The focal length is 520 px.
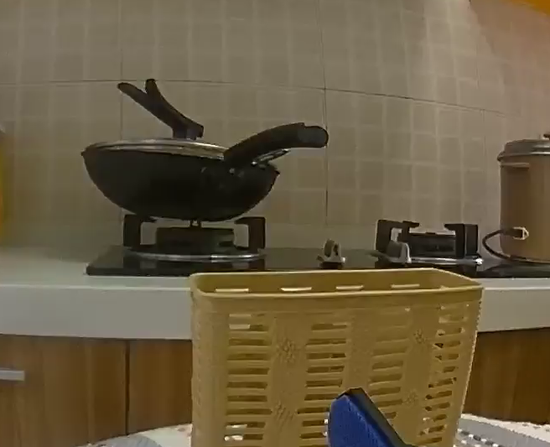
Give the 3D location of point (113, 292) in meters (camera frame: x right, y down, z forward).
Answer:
(-0.151, 0.065, 0.467)

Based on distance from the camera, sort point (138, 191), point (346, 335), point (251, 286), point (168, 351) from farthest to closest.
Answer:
point (138, 191)
point (168, 351)
point (251, 286)
point (346, 335)

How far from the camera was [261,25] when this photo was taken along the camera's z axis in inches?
43.62

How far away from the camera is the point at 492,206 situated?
1.260 metres

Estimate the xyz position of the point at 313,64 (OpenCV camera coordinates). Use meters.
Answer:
(0.100, -0.354, 1.138)

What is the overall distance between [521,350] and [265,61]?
0.793m

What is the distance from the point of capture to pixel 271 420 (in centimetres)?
28.1

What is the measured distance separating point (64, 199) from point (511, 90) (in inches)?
46.18

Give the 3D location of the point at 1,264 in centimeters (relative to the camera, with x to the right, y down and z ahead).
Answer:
(-35.5, 5.2, 60.5)

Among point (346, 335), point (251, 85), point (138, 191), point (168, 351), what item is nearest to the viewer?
point (346, 335)

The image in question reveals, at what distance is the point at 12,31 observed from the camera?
3.200 ft

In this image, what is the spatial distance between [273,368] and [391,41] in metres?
1.083

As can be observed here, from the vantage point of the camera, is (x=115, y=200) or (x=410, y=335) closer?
(x=410, y=335)

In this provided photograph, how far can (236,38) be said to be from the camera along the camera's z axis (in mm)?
1095

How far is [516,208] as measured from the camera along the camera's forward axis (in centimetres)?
100.3

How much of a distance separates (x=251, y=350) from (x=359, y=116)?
96.6cm

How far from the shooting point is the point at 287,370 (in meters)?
0.280

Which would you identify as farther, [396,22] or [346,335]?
[396,22]

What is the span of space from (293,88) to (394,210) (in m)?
0.357

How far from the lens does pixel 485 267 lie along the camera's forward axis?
2.496ft

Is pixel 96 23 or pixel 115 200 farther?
pixel 96 23

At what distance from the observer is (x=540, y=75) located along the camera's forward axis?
1303 mm

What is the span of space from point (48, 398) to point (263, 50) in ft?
2.887
